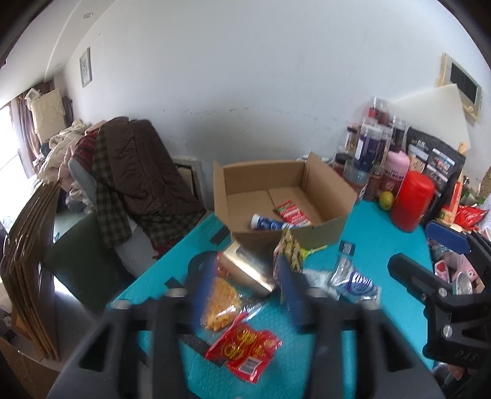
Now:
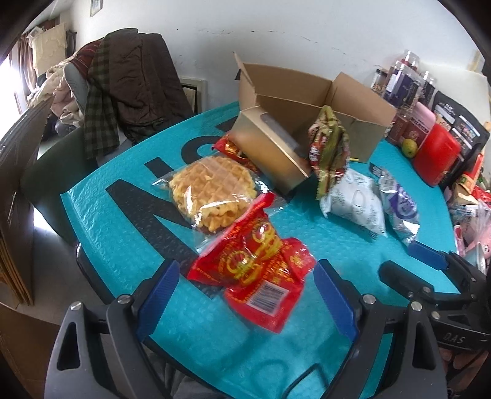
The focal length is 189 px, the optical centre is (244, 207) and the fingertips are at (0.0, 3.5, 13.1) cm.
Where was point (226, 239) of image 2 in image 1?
[223, 338]
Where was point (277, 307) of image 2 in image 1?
[254, 370]
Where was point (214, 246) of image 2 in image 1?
[217, 343]
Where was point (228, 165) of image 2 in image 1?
[220, 287]
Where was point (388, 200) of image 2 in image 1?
[342, 287]
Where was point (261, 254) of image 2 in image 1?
[243, 345]
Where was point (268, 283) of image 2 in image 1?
[250, 357]
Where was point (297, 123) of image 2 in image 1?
[267, 241]
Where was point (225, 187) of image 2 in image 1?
[220, 305]
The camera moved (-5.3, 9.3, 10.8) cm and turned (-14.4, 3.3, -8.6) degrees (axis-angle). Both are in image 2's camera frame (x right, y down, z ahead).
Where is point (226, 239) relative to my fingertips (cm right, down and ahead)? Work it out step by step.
Same point in image 1: (223, 338)
Lens distortion: too large to triangulate
Depth ≈ 13.5 cm
Right of the camera = (x - centre x) * depth / focal length = (226 - 244) * 13.5 / 189 = -1.3 cm
Down from the camera = (y - centre y) * depth / focal length = (239 - 207) * 13.5 / 189 = 2.3 cm
Offset = (right, down, depth) - fingertips = (-1.3, 2.3, 13.5) - (0.0, 3.5, 13.1) = (-1.3, -1.2, 0.4) cm
Would the fingertips close on that exact spot? maybe
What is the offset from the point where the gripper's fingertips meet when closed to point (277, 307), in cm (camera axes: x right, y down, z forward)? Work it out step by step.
Same point in image 1: (254, 370)
Lens distortion: too large to triangulate
Depth ≈ 12.5 cm
Right of the camera ≈ 2.5 cm
Down from the camera ≈ 7.4 cm
Offset = (right, down, depth) - fingertips = (2.5, 7.4, 12.5) - (0.0, 3.5, 13.1) = (2.5, 3.9, -0.6) cm
Would the fingertips close on that exact spot? no
